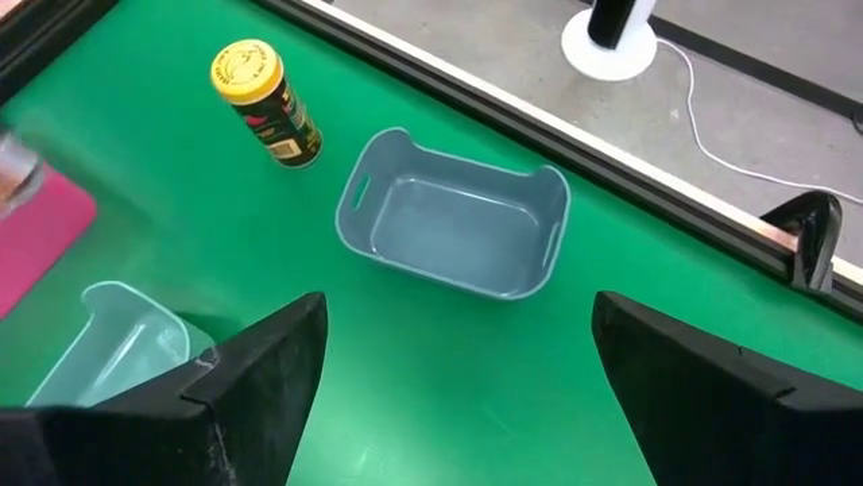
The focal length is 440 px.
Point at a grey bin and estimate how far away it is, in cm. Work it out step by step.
Location: (456, 220)
Opposite edges: (435, 280), (466, 160)
Size in pixels = sqrt((466 - 435)^2 + (280 - 160)^2) = 124 px
Actual size ≈ 9.9 cm
Depth = focal length * actual size / size in pixels = 440 * 9.9 / 124 = 35.1 cm
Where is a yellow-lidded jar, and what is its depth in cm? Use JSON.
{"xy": [247, 72], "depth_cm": 30.5}
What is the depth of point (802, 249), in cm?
31.7
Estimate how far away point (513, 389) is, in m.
0.323
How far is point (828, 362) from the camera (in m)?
0.311
